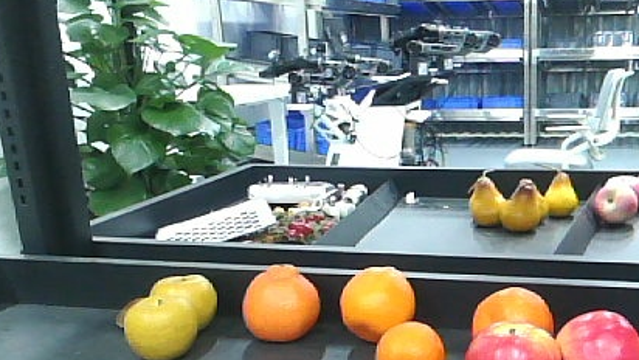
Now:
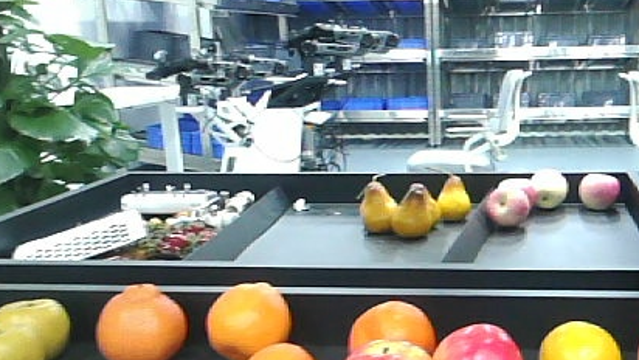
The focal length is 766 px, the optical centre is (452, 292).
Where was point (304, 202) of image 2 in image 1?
[414, 196]
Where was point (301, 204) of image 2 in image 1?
[411, 197]
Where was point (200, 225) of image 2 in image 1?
[321, 215]
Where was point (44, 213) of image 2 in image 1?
[180, 200]
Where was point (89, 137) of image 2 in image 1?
[212, 131]
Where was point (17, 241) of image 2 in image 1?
[159, 224]
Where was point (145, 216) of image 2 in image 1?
[270, 205]
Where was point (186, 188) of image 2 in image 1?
[307, 180]
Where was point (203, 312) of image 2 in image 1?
[337, 292]
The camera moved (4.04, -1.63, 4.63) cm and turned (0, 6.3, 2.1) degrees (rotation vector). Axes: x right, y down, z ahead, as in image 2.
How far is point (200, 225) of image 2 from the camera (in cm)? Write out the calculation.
In image 1: (321, 215)
Lens distortion: small
With the camera's turn undone = (321, 215) rotated by (0, -6.3, -2.1) degrees = (229, 220)
Parallax in x = 229 - 200 = 29 px
Pixels from centre = 229 - 452 = -223 px
Depth = (focal length * move right - pixels from centre * move ahead) / parallax = (766 * 4.04 - (-223) * 4.63) / 29 = (3094.64 - (-1032.49)) / 29 = 4127.13 / 29 = 142.3 cm
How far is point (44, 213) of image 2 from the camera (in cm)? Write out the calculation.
In image 1: (180, 200)
Lens distortion: small
With the camera's turn undone = (180, 200) rotated by (0, -6.3, -2.1) degrees = (77, 208)
Parallax in x = 77 - 44 = 33 px
Pixels from centre = 77 - 452 = -375 px
Depth = (focal length * move right - pixels from centre * move ahead) / parallax = (766 * 4.04 - (-375) * 4.63) / 33 = (3094.64 - (-1736.25)) / 33 = 4830.89 / 33 = 146.4 cm
